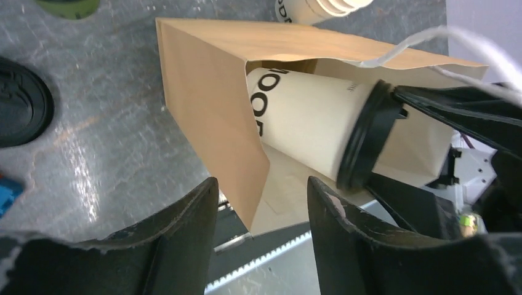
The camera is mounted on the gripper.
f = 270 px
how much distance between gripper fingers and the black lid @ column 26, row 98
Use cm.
28.7 centimeters away.
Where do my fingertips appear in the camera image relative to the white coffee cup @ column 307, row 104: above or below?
In the camera image, the fingertips are below the white coffee cup @ column 307, row 104.
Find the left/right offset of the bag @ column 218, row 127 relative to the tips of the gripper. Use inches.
Best guess: 1.2 inches to the left.
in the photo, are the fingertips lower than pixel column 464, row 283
No.
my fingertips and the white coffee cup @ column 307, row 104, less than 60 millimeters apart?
No
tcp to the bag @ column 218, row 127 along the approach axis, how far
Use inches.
That'd be 1.7 inches.
